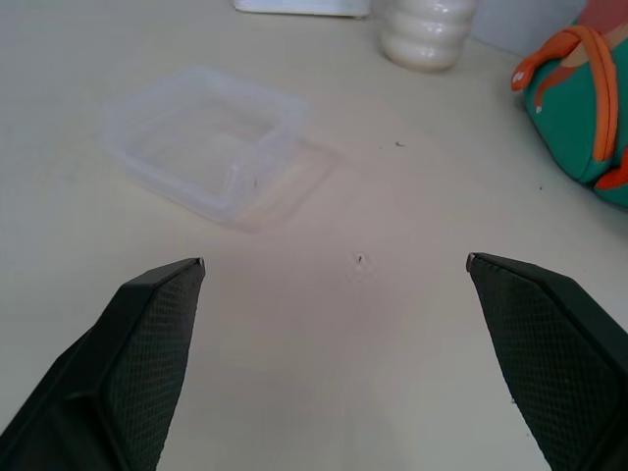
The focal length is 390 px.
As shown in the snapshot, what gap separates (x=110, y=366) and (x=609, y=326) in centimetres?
8.0

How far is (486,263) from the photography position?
0.096 m

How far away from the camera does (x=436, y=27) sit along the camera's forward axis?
46.5 centimetres

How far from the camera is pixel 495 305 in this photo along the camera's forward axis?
0.091m

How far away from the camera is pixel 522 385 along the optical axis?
0.078m

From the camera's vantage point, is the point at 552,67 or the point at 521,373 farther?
the point at 552,67

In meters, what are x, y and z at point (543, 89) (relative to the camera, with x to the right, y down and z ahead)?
(0.236, -0.146, 0.387)

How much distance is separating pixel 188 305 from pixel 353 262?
0.534ft

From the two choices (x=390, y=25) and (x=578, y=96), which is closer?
(x=578, y=96)

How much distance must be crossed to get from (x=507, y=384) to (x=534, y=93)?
1.363ft

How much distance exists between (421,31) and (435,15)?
2.2 centimetres

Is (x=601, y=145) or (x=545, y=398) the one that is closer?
(x=545, y=398)

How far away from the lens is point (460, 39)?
48.6 cm

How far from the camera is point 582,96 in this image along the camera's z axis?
0.335 m

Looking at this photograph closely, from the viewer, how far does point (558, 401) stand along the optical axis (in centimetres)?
6.8

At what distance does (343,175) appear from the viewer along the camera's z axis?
31.8 centimetres

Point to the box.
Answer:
(208, 142)

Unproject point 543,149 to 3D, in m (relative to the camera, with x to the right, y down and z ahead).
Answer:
(0.243, -0.088, 0.398)
